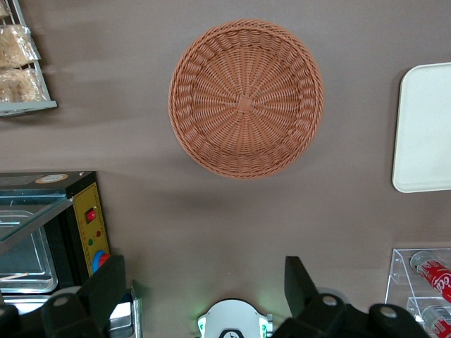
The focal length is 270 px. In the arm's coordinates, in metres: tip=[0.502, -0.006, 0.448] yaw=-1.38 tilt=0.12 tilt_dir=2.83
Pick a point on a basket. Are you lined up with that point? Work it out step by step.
Basket: at (246, 98)
Going straight down, the gripper lands at: (231, 142)
Offset right in the image ≈ 0.032 m
Offset up in the image ≈ 0.091 m
Image right, in the arm's axes = (cos(yaw), sin(yaw)) = (cos(-1.38), sin(-1.38)) = (0.190, -0.982)
Image up, in the arm's axes = (-sin(yaw), cos(yaw)) = (0.982, 0.190)
Move = offset right × image right + offset up × image up = 0.032 × (0.190, -0.982) + 0.091 × (0.982, 0.190) = (0.095, -0.014) m
New position = tip + move = (0.502, -0.006) + (0.095, -0.014) = (0.597, -0.020) m
Distance to move = √(0.095² + (-0.014)²) = 0.096 m
Lined up (within 0.02 m)? 0.096 ≥ 0.02, so no
